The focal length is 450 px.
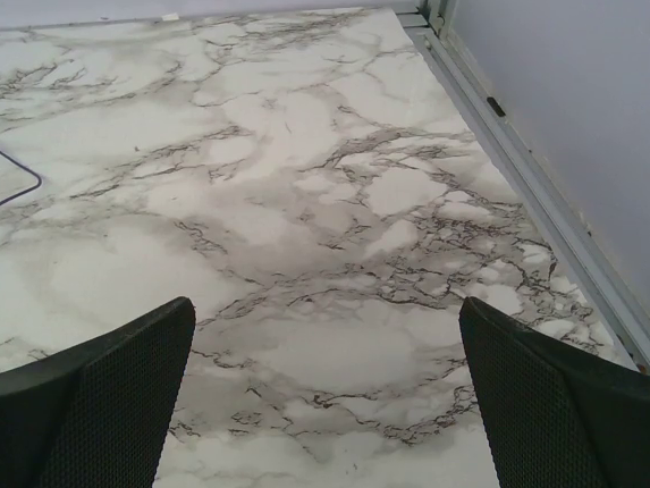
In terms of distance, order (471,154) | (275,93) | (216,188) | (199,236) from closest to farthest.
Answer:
(199,236), (216,188), (471,154), (275,93)

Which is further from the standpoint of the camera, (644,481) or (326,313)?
(326,313)

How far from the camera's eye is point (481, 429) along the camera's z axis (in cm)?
20.8

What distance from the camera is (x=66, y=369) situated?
86 mm

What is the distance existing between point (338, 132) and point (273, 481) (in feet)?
0.80

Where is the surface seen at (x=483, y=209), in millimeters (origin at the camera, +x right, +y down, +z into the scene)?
(106, -23, 297)

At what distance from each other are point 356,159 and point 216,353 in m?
0.17

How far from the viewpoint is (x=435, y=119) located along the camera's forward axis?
35.5 cm

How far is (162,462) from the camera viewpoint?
19.6cm

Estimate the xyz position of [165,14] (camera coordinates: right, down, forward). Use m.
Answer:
(-0.163, -0.234, 0.460)

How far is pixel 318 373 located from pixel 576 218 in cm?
22.4

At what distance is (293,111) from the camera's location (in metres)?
0.35

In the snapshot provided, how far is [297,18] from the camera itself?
448 millimetres

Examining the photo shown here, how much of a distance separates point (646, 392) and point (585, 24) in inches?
13.33

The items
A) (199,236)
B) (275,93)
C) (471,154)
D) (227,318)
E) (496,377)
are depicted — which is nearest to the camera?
(496,377)

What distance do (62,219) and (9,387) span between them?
0.23 metres

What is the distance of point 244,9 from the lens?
1.526 feet

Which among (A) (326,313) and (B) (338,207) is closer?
(A) (326,313)

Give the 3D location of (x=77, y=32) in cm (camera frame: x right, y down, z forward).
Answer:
(-22.7, -19.4, 41.5)

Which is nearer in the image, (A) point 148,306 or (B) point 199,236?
(A) point 148,306

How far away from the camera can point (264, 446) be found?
201 millimetres

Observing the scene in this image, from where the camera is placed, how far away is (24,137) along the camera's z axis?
1.063 ft
